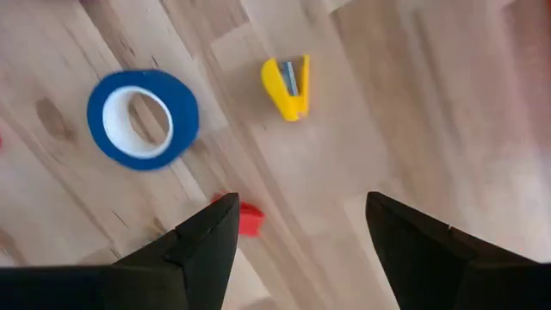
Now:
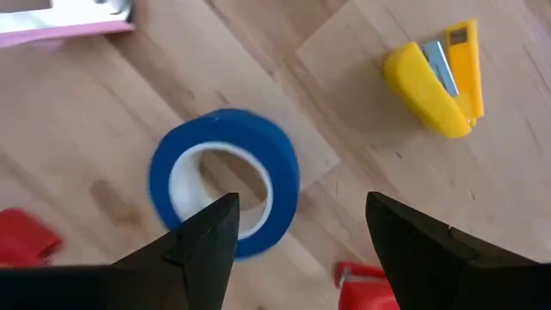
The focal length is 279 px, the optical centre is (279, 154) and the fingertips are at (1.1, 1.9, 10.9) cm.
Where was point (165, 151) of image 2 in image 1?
[105, 88]
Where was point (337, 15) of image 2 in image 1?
[239, 28]
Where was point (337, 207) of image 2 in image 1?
[221, 154]
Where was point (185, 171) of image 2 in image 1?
[118, 105]
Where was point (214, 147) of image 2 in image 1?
[141, 92]
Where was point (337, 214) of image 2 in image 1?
[220, 159]
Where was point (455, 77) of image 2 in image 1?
[298, 85]
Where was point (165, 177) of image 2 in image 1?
[101, 107]
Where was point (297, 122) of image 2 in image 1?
[203, 91]
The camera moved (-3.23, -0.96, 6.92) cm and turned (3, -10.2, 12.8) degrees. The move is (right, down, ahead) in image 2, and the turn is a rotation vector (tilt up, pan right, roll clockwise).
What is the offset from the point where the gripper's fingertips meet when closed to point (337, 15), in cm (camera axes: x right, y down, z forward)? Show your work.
Same point in image 1: (239, 28)
Lens distortion: small
With the camera's turn undone = (239, 28) rotated by (-3, 10.2, -12.8) degrees = (265, 53)
Parallax in x = 265 - 337 = -72 px
Pixels from centre = 265 - 279 = -14 px
Depth = (focal length · move right - pixels from centre · move ahead) / parallax = (279 · (-3.23) - (-14) · 6.92) / (-72) = (-901.17 - (-96.88)) / (-72) = -804.29 / (-72) = 11.2 cm
Right of the camera = (x - centre x) · depth / focal length = (337 - 279) · 11.2 / 279 = 2.3 cm
Down from the camera = (y - centre y) · depth / focal length = (15 - 154) · 11.2 / 279 = -5.6 cm
Offset = (right, down, depth) - fingertips = (2.3, -5.6, 11.2) - (1.1, 1.9, 10.9) = (1.2, -7.5, 0.3) cm
Between the fingers? no
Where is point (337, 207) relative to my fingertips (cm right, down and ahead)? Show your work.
Same point in image 1: (221, 154)
Lens distortion: small
With the camera's turn undone = (221, 154) rotated by (-3, 10.2, -12.8) degrees = (274, 176)
Parallax in x = 274 - 337 = -63 px
Pixels from centre = 274 - 279 = -5 px
Depth = (focal length · move right - pixels from centre · move ahead) / parallax = (279 · (-3.23) - (-5) · 6.92) / (-63) = (-901.17 - (-34.6)) / (-63) = -866.57 / (-63) = 13.8 cm
Right of the camera = (x - centre x) · depth / focal length = (337 - 279) · 13.8 / 279 = 2.9 cm
Down from the camera = (y - centre y) · depth / focal length = (207 - 154) · 13.8 / 279 = 2.6 cm
Offset = (right, down, depth) - fingertips = (2.9, 2.6, 13.8) - (1.1, 1.9, 10.9) = (1.8, 0.7, 2.9) cm
Between the fingers? no
